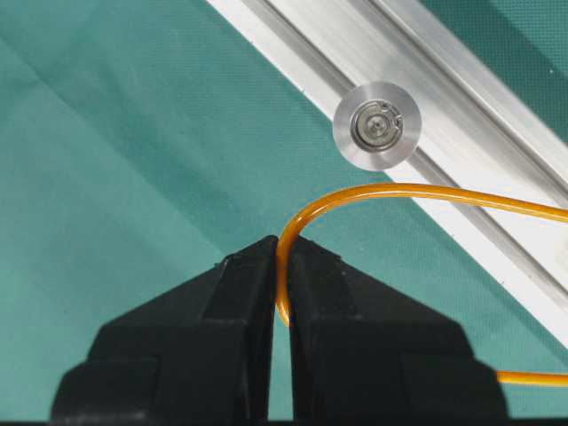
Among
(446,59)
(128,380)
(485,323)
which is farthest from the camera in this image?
(485,323)

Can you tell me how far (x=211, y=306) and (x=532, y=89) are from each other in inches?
8.57

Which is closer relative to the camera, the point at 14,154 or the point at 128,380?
the point at 128,380

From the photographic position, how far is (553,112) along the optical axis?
256 millimetres

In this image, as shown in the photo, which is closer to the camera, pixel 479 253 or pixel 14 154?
pixel 479 253

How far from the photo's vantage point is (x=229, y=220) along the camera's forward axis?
0.305 meters

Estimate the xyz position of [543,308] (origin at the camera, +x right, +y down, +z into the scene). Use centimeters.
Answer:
(11.8, 3.9, 25.9)

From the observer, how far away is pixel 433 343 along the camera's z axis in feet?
0.254

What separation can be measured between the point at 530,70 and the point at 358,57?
78 mm

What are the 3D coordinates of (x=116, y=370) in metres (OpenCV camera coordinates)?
(-0.020, 0.018, 0.071)

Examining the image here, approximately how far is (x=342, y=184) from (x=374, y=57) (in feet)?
0.226

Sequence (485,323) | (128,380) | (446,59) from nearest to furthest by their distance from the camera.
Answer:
(128,380), (446,59), (485,323)

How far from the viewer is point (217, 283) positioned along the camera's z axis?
104 mm

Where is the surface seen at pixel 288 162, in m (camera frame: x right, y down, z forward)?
(0.004, -0.029, 0.289)

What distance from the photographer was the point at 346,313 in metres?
0.088

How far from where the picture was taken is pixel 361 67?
9.55 inches

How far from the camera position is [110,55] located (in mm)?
292

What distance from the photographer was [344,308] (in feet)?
0.294

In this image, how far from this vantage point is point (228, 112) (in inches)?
11.34

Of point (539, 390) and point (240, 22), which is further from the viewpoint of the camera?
point (539, 390)

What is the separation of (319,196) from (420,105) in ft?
0.238

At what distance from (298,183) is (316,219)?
2.1cm

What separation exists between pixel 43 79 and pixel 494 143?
0.228 meters
